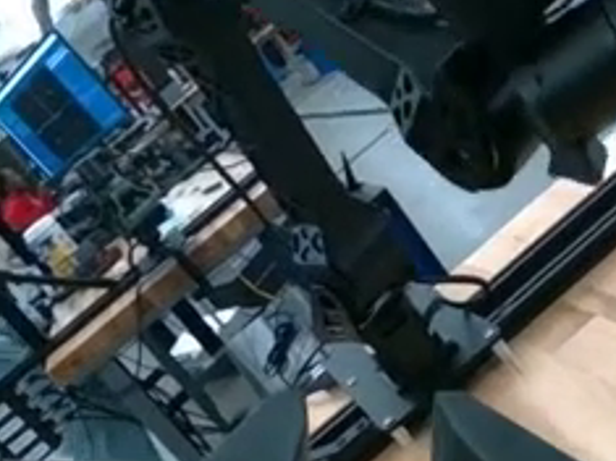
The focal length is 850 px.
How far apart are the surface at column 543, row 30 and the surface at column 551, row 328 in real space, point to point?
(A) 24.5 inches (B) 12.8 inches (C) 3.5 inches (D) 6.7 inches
(B) 12.8 inches

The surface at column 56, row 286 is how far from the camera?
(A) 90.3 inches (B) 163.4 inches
(A) 90.3 inches

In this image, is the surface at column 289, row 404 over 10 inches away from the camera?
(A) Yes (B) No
(B) No

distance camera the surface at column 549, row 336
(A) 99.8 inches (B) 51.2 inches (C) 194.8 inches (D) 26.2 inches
(D) 26.2 inches

